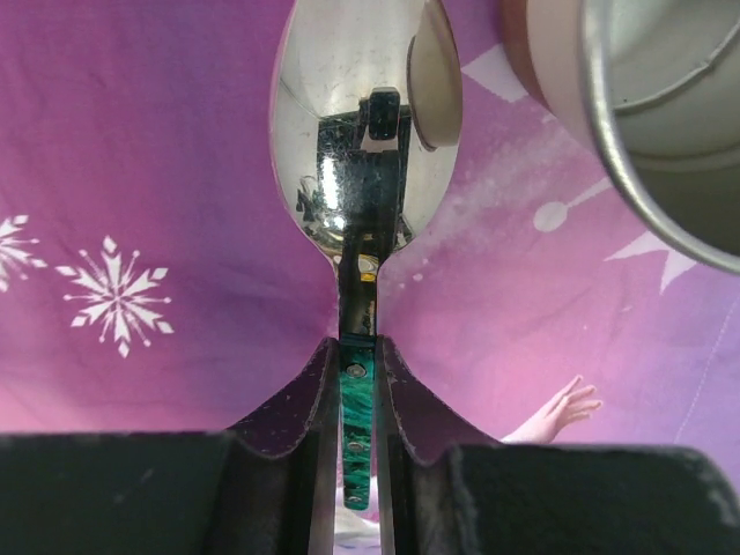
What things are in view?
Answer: Spoon, metal cup, purple printed cloth, gripper fingers
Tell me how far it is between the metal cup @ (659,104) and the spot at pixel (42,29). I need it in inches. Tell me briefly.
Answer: Between the metal cup @ (659,104) and the spot at pixel (42,29), the distance is 6.6 inches.
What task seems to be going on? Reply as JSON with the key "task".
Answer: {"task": "gripping a spoon near a cup"}
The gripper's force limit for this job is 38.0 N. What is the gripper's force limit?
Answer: The gripper's force limit is 38.0 N.
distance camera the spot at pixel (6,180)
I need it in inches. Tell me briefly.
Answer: The camera sees the spot at pixel (6,180) at a depth of 5.6 inches.
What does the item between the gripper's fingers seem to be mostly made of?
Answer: Shiny metal
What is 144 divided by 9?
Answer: 144 divided by 9 is 16.
